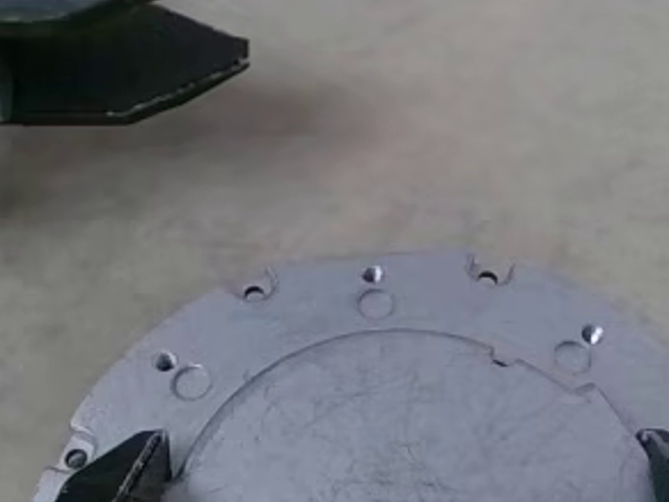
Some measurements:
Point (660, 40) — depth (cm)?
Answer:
20 cm, roughly.
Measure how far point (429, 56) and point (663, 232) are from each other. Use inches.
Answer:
That's roughly 3 in.
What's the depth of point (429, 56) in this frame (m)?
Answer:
It's about 0.20 m away.
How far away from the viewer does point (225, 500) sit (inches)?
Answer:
I'd say 4 in.
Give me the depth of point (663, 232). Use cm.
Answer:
The camera is 16 cm from point (663, 232).
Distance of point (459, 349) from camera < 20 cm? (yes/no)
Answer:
Yes.
